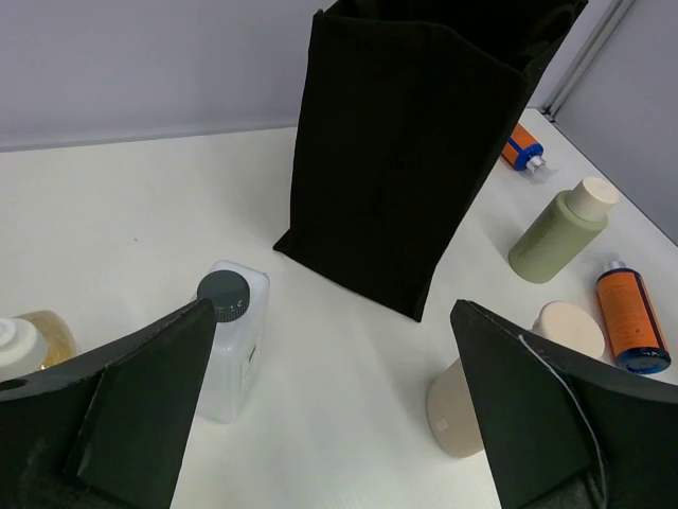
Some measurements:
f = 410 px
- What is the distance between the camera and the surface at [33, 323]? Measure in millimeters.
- 255 mm.
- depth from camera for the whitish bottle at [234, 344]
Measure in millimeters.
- 290 mm.
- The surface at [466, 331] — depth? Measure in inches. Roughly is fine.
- 5 in.
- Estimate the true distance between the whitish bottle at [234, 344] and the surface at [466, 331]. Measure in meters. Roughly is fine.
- 0.19 m.
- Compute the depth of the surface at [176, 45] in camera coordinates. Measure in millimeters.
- 544 mm.
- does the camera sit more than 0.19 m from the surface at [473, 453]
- Yes.
